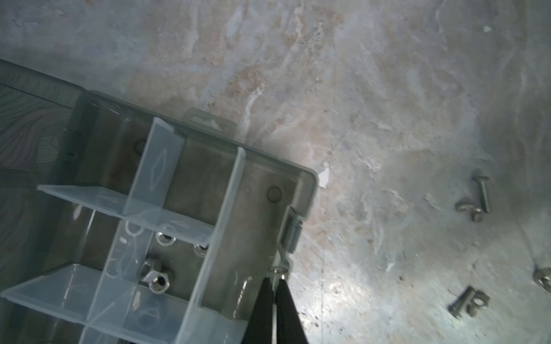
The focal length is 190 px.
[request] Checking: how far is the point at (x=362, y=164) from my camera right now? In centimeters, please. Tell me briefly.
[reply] 20.7 cm from the camera.
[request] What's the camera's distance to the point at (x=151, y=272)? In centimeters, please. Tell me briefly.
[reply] Estimated at 17.9 cm.
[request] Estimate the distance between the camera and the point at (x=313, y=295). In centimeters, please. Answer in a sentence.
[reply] I'd say 20.4 cm.
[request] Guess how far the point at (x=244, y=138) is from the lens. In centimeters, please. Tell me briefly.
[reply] 20.2 cm or so.
